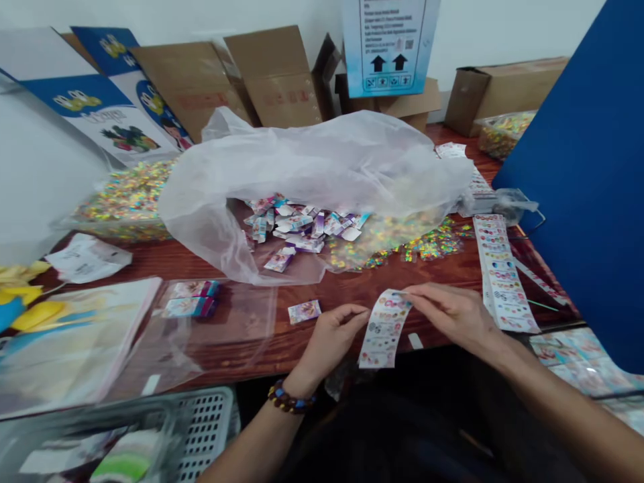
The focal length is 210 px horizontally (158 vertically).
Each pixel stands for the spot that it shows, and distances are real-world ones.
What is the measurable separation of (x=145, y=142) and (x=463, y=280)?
1.129m

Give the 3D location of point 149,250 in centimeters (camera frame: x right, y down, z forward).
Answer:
(-45.1, 3.2, 65.9)

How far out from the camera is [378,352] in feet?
1.016

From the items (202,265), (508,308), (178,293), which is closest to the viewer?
(508,308)

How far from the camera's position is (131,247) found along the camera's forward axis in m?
0.696

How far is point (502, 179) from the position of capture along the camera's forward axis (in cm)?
49.6

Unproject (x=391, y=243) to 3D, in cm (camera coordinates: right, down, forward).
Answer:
(15.8, 0.6, 45.4)

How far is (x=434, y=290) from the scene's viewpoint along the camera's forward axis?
231 mm

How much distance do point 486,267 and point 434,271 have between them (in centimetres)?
10.7

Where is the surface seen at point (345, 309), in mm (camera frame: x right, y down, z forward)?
(36, 133, 311)

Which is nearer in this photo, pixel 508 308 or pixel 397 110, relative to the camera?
pixel 508 308

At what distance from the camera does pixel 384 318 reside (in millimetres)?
302

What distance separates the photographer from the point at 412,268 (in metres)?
0.438

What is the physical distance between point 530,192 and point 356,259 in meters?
0.461

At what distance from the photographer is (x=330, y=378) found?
0.828 meters

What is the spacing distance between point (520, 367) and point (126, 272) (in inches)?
32.65

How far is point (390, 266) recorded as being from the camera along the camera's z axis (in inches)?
17.91

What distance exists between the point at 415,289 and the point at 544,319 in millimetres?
303

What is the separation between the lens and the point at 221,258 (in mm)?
432

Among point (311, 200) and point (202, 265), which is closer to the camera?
point (311, 200)

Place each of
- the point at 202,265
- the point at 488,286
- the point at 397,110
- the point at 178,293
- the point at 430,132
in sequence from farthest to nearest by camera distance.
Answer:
the point at 430,132
the point at 397,110
the point at 202,265
the point at 178,293
the point at 488,286

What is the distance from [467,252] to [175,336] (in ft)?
1.940

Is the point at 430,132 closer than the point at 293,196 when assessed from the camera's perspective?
No
